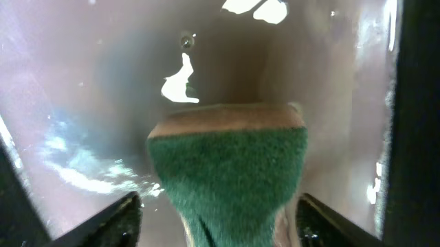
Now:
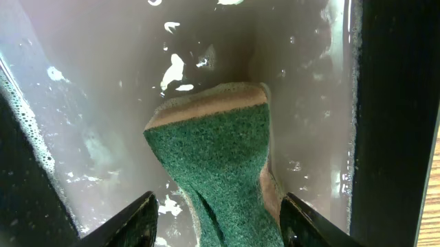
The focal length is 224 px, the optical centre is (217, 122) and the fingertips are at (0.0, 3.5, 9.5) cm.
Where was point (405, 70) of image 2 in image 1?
out of view
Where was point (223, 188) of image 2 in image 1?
[236, 221]
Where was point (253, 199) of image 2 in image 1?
[266, 238]
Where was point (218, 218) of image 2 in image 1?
out of view
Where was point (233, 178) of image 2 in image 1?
[250, 212]
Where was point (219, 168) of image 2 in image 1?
[236, 197]
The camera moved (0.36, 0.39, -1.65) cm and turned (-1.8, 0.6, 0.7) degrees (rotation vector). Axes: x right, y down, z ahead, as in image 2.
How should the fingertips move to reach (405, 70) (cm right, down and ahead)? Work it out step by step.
Match in image 1: out of view, so can't triangulate
Estimated depth ≈ 8.2 cm
Right of the camera = (x - centre x) × depth / focal length = (405 - 217) × 8.2 / 224 = 6.9 cm
Down from the camera = (y - centre y) × depth / focal length = (70 - 122) × 8.2 / 224 = -1.9 cm
From the fingertips = (right, down, depth) - fingertips = (6.9, -1.9, 8.2) - (0.0, 3.5, 9.5) = (6.9, -5.4, -1.3) cm
Between the fingers? no
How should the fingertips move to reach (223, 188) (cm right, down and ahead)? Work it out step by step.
Match in image 1: (236, 221)
Lens distortion: small
Without the rotation = (236, 221) rotated by (1.8, -0.6, -0.7) degrees = (235, 212)
Parallax in y = 212 - 188 = 24 px
Pixels from centre = 212 - 122 = 90 px
Depth = (focal length × move down - pixels from centre × move ahead) / parallax = (224 × 0.39 - 90 × (-1.65)) / 24 = (87.36 - (-148.5)) / 24 = 235.86 / 24 = 9.8 cm
Right of the camera = (x - centre x) × depth / focal length = (223 - 217) × 9.8 / 224 = 0.3 cm
Down from the camera = (y - centre y) × depth / focal length = (188 - 122) × 9.8 / 224 = 2.9 cm
From the fingertips = (right, down, depth) - fingertips = (0.3, 2.9, 9.8) - (0.0, 3.5, 9.5) = (0.3, -0.6, 0.3) cm
Between the fingers? maybe
